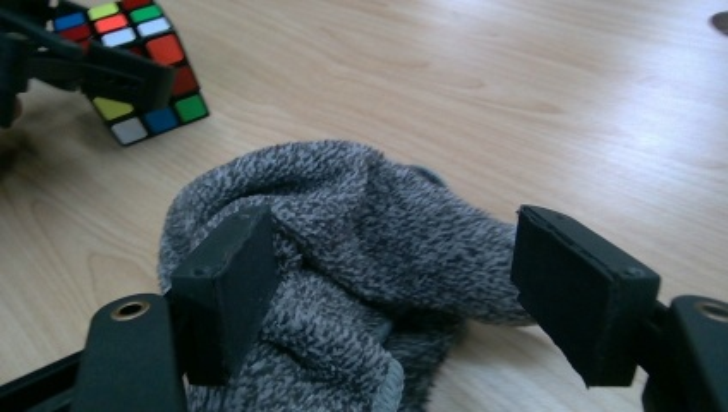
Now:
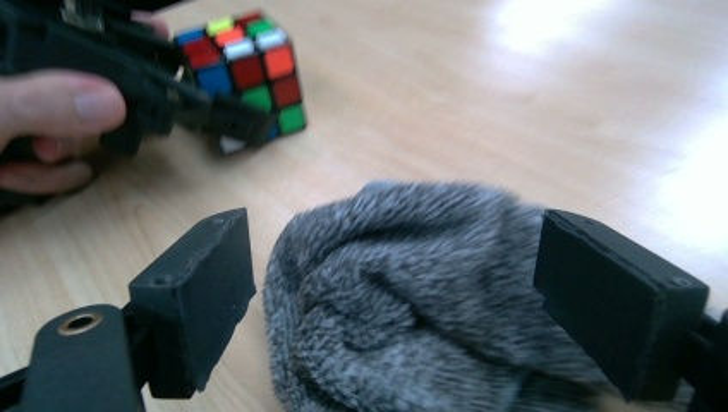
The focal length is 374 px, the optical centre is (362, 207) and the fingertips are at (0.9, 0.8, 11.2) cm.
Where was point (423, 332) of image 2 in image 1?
[309, 273]
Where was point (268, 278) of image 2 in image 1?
[160, 253]
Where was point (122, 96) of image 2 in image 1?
out of view
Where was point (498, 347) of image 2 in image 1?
[373, 287]
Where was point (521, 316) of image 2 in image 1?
[388, 258]
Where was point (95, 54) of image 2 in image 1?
out of view
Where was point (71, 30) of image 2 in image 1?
out of view
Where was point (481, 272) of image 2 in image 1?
[357, 220]
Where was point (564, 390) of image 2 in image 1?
[429, 322]
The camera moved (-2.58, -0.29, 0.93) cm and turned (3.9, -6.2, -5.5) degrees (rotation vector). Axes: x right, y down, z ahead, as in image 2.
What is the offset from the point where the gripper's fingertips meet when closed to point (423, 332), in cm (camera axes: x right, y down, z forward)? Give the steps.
Same point in image 1: (309, 273)
Lens distortion: small
Without the rotation = (309, 273) rotated by (-3.9, 6.2, 5.5) degrees = (342, 295)
Disparity in x = 342 - 423 = -81 px
Pixels from centre = 342 - 362 = -20 px
Depth = (focal length * move right - pixels from centre * move ahead) / disparity = (374 * (-2.58) - (-20) * 0.93) / (-81) = (-964.92 - (-18.6)) / (-81) = -946.32 / (-81) = 11.7 cm
Right of the camera = (x - centre x) * depth / focal length = (423 - 362) * 11.7 / 374 = 1.9 cm
Down from the camera = (y - centre y) * depth / focal length = (332 - 207) * 11.7 / 374 = 3.9 cm
Offset = (right, down, depth) - fingertips = (1.9, 3.9, 11.7) - (0.9, 0.8, 11.2) = (1.0, 3.1, 0.5) cm
Would the fingertips close on that exact spot? no
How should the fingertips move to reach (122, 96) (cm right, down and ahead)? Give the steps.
Same point in image 1: out of view, so can't triangulate
Estimated depth: about 16.1 cm
Right of the camera = (x - centre x) * depth / focal length = (122 - 362) * 16.1 / 374 = -10.3 cm
Down from the camera = (y - centre y) * depth / focal length = (96 - 207) * 16.1 / 374 = -4.8 cm
Offset = (right, down, depth) - fingertips = (-10.3, -4.8, 16.1) - (0.9, 0.8, 11.2) = (-11.2, -5.6, 4.9) cm
Would the fingertips close on that exact spot? no
